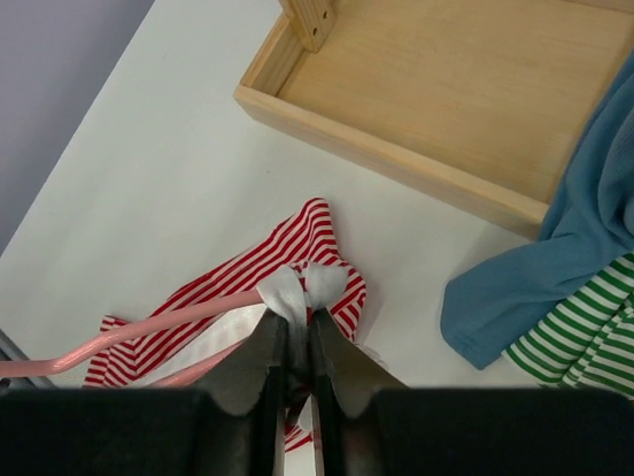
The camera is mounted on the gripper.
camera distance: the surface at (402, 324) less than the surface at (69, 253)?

Yes.

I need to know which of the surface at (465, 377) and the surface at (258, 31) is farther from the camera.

The surface at (258, 31).

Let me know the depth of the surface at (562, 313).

31.9 centimetres.

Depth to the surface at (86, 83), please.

65.1 centimetres.

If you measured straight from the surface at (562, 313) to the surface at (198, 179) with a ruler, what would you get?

39.6 centimetres.

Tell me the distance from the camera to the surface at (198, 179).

52.8 centimetres.

